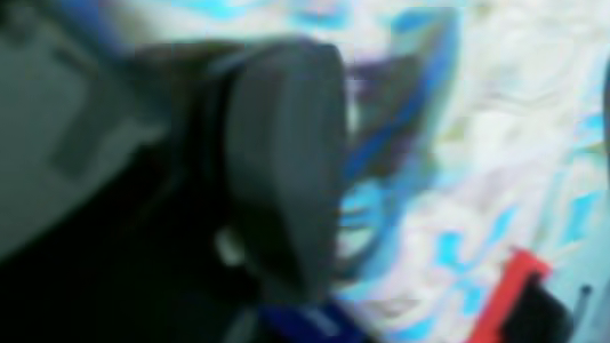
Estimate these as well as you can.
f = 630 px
**Question:** what is distance of the spot at pixel (594, 317) to the camera
Answer in millimetres.
**Answer:** 374

**Question:** how far is it the spot at pixel (511, 93) to the spot at pixel (458, 216)
Answer in millimetres.
**Answer:** 42

**Question:** At what distance from the camera does the spot at pixel (574, 76) appear? Answer in millimetres.
**Answer:** 204

**Question:** Tell me the distance from the viewpoint to the spot at pixel (511, 93). Answer in millimetres.
**Answer:** 181

**Question:** What's the distance to the spot at pixel (467, 156) from the camera position? Answer in millimetres.
**Answer:** 180

**Question:** Please report the distance between the lens and the spot at pixel (129, 31). Answer in millimetres.
**Answer:** 104

